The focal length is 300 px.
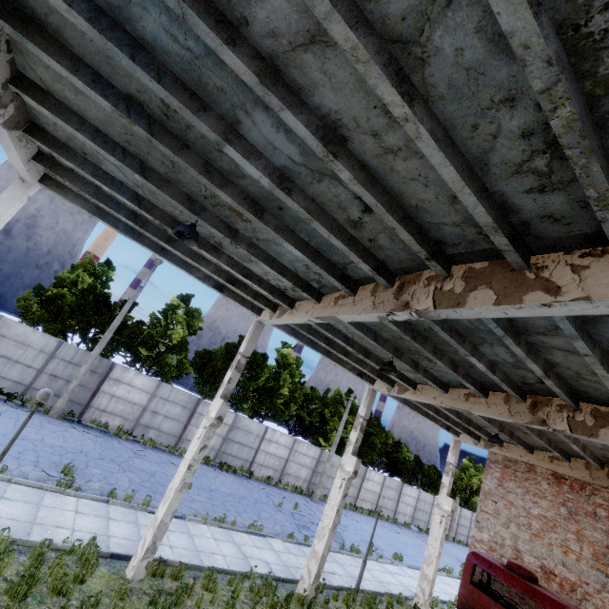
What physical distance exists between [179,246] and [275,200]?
3957 mm

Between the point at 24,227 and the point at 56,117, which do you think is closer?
the point at 56,117

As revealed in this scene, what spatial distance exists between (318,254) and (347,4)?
3.95 m

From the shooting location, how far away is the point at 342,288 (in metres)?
6.54

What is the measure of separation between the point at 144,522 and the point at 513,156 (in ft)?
46.6

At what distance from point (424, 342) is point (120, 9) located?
7.97m

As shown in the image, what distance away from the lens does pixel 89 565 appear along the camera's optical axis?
7.13 meters

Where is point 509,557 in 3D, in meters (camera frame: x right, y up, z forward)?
(8.62, -10.62, 12.80)

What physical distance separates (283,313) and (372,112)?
635cm

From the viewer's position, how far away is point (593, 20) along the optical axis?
201cm

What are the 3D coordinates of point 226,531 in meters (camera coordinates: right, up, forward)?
(-3.27, -9.58, 12.85)

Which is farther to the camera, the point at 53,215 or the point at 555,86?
the point at 53,215

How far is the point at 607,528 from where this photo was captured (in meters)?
11.2

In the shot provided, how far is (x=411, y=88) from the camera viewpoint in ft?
9.25

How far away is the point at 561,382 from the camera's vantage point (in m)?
7.07

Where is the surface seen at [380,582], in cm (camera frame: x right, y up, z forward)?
(367, -1350, 1477)

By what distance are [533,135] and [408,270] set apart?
3004 millimetres

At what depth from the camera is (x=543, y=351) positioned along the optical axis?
249 inches

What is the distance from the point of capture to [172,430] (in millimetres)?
20703

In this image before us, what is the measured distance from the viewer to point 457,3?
2.23 meters

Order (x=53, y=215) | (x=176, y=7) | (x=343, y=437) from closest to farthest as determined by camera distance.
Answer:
(x=176, y=7)
(x=343, y=437)
(x=53, y=215)

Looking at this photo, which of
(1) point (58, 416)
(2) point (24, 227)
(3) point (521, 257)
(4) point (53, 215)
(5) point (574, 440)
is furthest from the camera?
(4) point (53, 215)

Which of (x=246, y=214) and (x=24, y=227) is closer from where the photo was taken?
(x=246, y=214)
